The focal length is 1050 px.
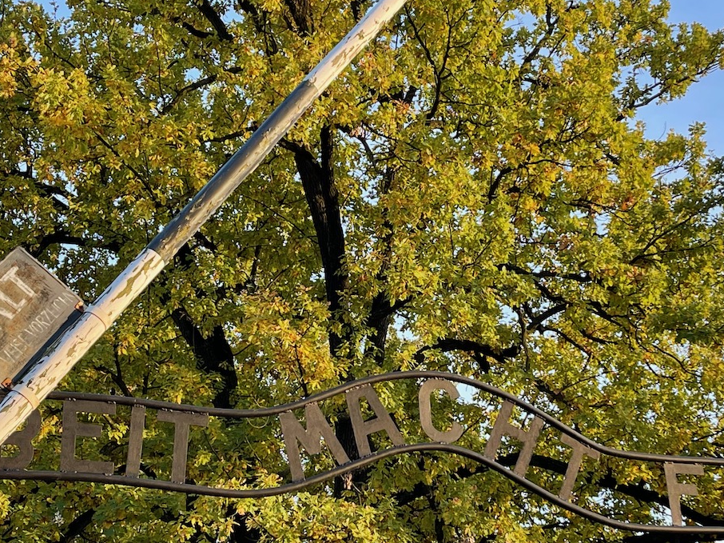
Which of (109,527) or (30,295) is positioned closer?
(30,295)

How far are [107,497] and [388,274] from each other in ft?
12.6

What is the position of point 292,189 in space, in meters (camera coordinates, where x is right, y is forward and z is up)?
(-0.92, 14.04, 1.08)

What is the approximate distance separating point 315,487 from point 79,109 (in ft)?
15.9

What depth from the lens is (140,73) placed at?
42.2 feet

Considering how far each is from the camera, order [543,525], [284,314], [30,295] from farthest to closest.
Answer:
[543,525], [284,314], [30,295]

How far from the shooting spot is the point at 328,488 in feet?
39.9

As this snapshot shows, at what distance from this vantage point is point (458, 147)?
497 inches

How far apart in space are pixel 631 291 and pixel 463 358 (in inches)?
99.2

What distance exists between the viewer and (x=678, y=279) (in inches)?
544

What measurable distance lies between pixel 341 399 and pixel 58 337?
20.7ft

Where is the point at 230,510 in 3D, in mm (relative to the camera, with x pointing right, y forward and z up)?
(-1391, 11059, -2532)

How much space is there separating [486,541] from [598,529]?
1.86 meters

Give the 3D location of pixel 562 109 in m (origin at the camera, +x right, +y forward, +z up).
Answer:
(2.47, 12.93, 1.98)

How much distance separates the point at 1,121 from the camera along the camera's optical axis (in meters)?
13.0

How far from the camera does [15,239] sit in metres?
12.9

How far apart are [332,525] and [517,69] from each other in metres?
7.03

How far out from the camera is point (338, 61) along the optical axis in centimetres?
614

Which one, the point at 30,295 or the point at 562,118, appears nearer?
the point at 30,295

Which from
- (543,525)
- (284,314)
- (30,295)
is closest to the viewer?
(30,295)

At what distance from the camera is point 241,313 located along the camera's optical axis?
12.1m

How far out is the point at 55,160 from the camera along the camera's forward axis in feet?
39.5

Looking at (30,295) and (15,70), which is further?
(15,70)
